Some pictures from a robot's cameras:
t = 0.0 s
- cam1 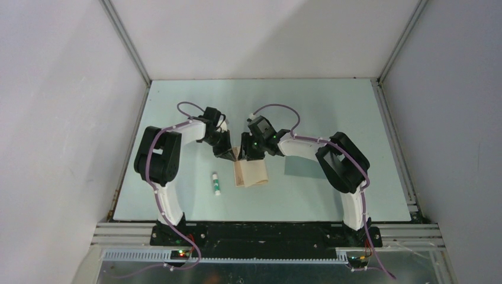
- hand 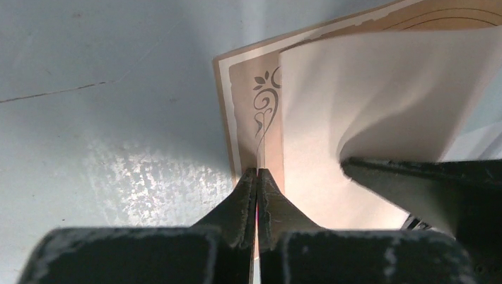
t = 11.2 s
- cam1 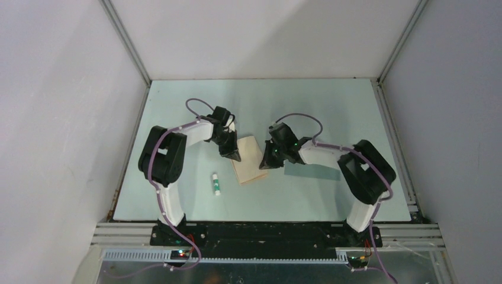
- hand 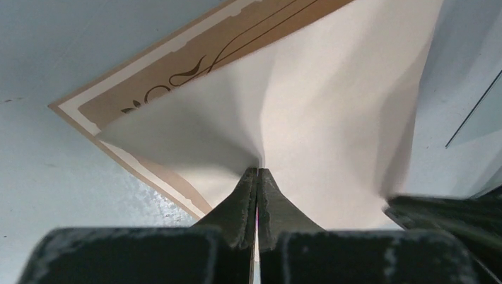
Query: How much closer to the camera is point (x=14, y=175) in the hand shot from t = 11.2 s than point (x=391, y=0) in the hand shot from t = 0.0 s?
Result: 2.0 cm
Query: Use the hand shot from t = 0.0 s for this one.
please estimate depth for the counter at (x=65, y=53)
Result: approx. 7.6 cm
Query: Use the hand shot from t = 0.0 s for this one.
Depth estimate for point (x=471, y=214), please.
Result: approx. 13.5 cm
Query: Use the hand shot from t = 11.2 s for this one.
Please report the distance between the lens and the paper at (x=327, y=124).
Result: approx. 15.2 cm
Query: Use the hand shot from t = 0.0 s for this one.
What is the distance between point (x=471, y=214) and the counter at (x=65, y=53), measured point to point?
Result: approx. 16.8 cm
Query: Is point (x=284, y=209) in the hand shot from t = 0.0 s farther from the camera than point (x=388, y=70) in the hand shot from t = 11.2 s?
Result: no
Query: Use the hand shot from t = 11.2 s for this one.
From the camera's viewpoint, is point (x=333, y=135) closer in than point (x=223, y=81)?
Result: no
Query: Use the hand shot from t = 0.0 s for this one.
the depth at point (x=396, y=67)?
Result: approx. 14.7 cm
